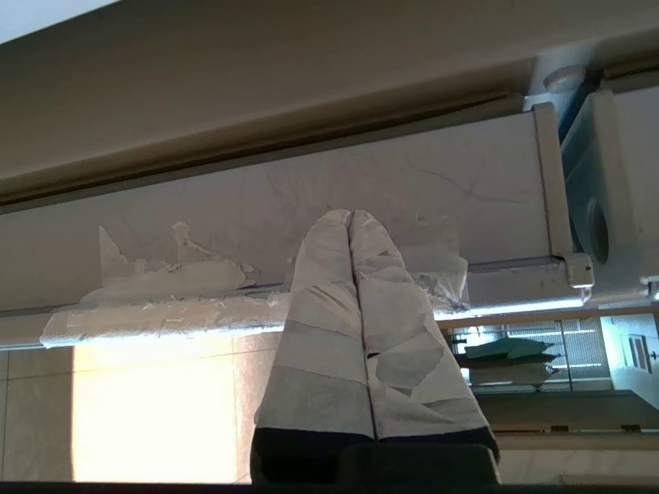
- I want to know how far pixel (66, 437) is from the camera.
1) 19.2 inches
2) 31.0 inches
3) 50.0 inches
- 3
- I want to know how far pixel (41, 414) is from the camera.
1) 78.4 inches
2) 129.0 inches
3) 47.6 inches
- 3
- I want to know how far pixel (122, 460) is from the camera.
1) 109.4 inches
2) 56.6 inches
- 2
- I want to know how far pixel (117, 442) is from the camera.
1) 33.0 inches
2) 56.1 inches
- 2
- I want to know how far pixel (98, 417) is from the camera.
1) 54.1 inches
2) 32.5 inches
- 1
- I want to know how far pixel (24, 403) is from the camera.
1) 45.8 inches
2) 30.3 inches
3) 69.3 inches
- 1
